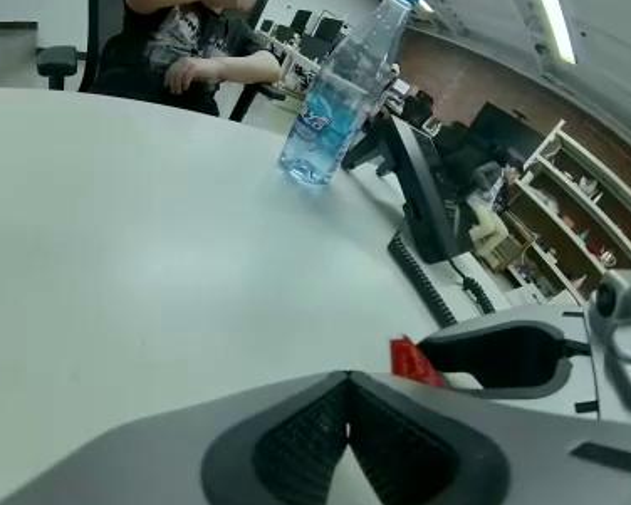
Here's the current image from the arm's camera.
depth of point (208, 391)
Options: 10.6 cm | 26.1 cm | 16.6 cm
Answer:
10.6 cm
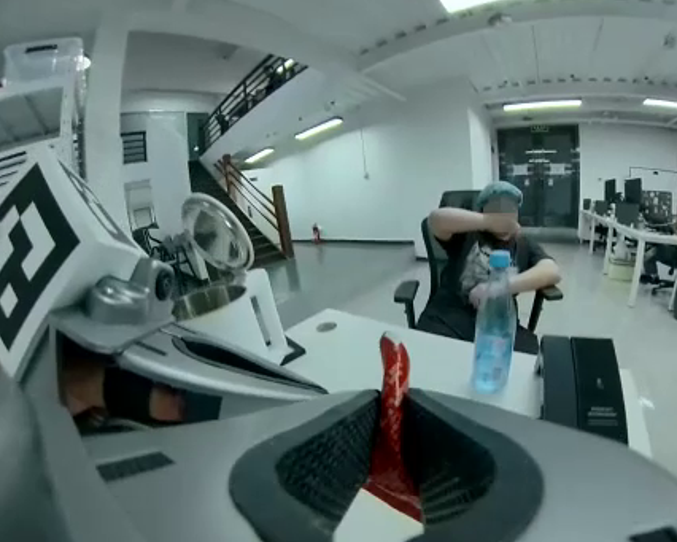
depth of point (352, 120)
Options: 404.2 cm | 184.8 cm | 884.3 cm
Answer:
404.2 cm
